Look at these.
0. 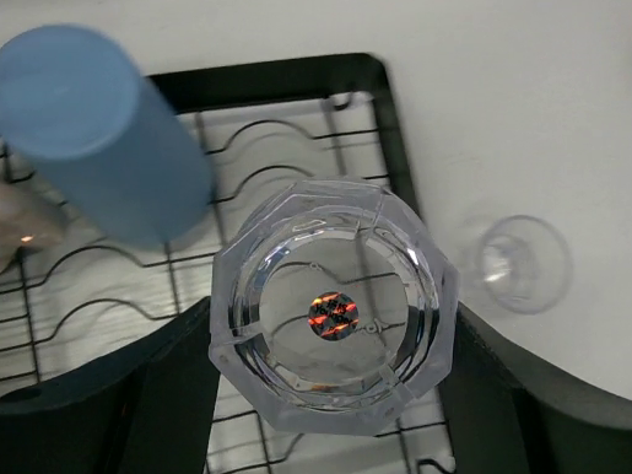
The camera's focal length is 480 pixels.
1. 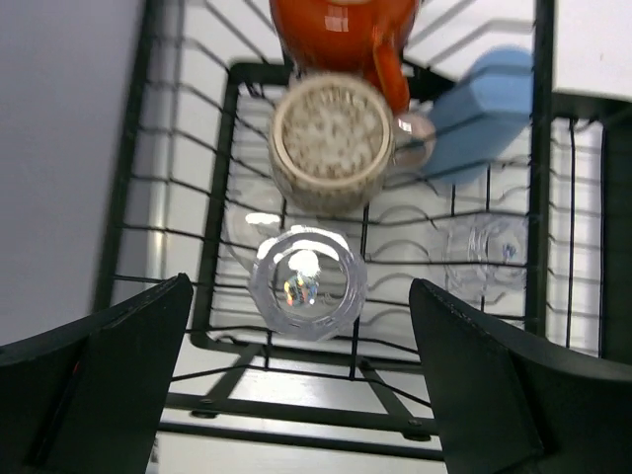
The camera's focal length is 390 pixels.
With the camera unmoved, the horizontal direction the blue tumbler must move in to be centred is left.
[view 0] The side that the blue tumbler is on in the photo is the left.
